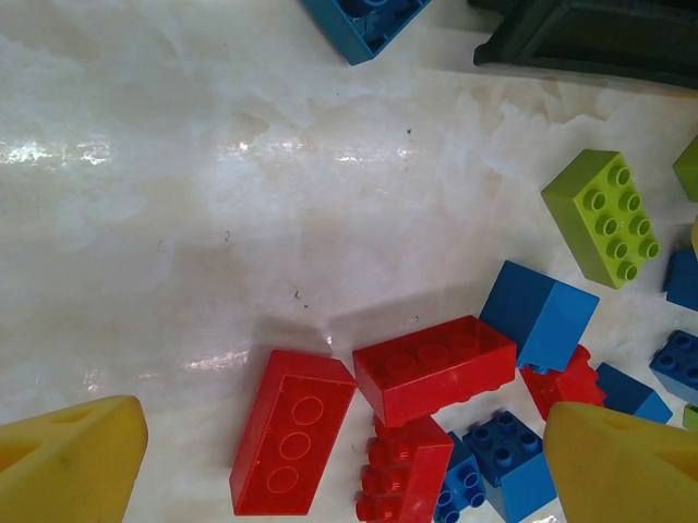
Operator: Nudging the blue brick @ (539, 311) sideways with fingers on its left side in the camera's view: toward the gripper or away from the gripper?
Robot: away from the gripper
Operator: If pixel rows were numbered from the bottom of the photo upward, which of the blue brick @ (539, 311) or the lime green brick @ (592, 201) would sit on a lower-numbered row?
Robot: the blue brick
